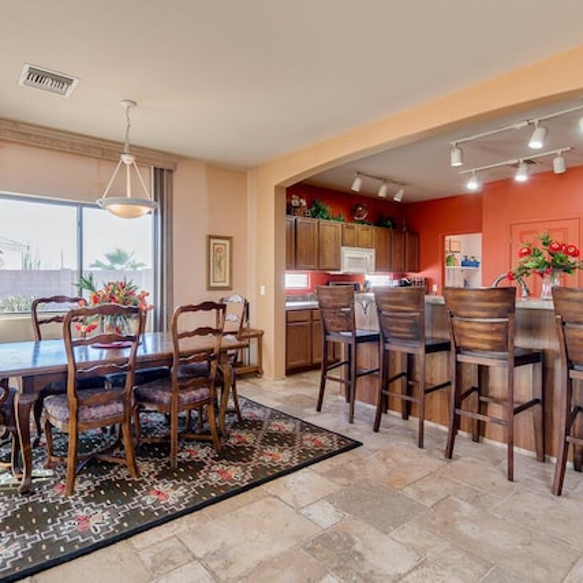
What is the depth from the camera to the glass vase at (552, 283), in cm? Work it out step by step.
Edges: (550, 273), (550, 299)
Actual size parallel to the image plane ≈ 21.0 cm
Apparent size = 299 - 273 = 26 px
Focal length ≈ 400 px
Distance from the camera = focal length × actual size / apparent size = 400 × 21.0 / 26 = 323.1 cm
